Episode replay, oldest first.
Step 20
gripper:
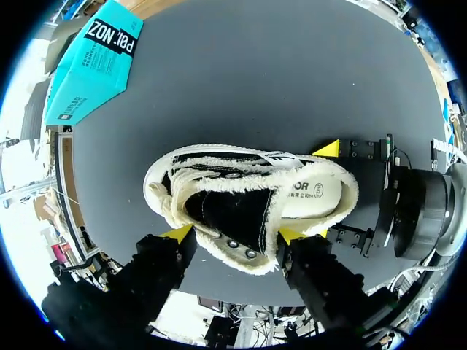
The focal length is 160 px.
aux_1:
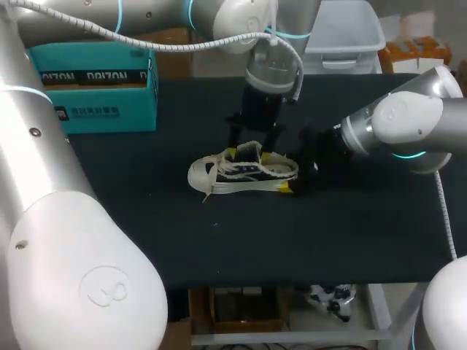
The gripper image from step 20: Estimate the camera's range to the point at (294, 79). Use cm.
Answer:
16.7
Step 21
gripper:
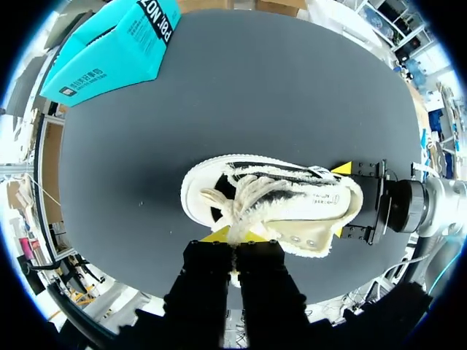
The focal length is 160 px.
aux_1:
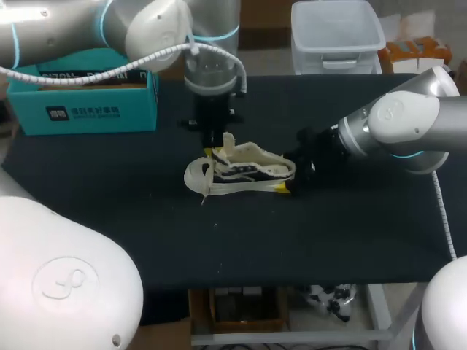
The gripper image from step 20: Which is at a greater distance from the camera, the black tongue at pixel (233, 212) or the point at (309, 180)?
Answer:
point at (309, 180)
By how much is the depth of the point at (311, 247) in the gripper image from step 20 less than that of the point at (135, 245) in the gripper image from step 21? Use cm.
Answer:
16.0
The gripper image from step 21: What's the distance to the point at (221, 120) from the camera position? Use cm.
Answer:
22.2
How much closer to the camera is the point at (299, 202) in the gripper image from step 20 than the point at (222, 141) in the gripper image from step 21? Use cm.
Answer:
6.2
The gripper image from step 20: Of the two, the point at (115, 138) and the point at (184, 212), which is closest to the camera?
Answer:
point at (184, 212)
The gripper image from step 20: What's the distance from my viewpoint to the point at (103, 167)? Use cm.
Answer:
26.3
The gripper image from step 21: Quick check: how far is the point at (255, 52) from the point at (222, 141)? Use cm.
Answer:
18.5
